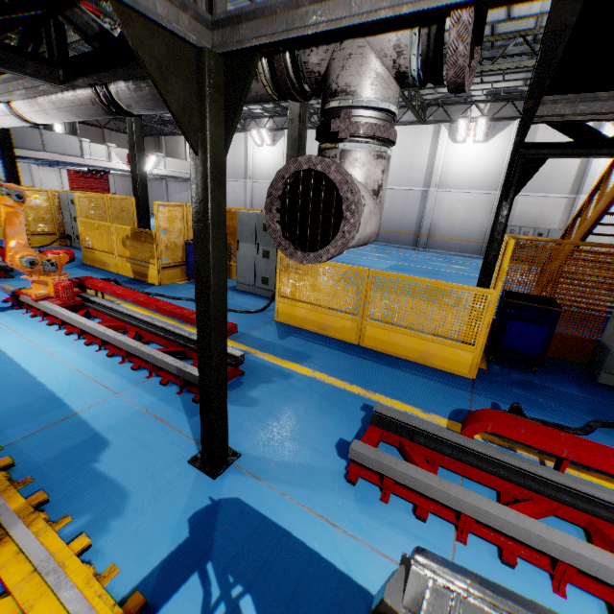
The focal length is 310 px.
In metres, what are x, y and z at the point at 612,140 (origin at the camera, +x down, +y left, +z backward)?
(-2.17, -3.99, -4.01)

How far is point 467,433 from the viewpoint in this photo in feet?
10.5

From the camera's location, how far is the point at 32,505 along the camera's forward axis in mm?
2457

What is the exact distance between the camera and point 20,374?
4207 mm

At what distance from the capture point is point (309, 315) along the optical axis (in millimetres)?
6387

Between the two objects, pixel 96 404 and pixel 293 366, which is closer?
pixel 96 404

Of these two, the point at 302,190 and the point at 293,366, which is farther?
the point at 293,366

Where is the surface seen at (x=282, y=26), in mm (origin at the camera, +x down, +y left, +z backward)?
(-1625, 142, -1777)

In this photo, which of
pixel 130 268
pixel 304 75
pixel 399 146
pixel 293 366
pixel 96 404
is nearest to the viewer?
pixel 304 75

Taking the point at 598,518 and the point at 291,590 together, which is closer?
the point at 291,590

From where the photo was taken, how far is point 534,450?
301cm

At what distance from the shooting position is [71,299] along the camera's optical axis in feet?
19.5

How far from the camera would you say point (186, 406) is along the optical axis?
3.85 metres

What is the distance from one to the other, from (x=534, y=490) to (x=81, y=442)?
4387 millimetres

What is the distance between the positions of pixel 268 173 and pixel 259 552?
28252mm

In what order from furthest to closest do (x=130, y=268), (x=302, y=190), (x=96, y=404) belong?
(x=130, y=268)
(x=96, y=404)
(x=302, y=190)

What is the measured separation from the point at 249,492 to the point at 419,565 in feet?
8.23

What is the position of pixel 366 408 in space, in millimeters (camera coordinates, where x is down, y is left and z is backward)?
(1350, -787, -4094)

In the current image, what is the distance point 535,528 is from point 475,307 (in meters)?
3.47

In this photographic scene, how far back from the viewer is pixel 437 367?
5.29 m

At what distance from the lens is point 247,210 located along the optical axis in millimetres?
8523

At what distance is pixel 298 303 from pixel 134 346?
3134mm

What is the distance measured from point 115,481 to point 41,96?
4.10 metres
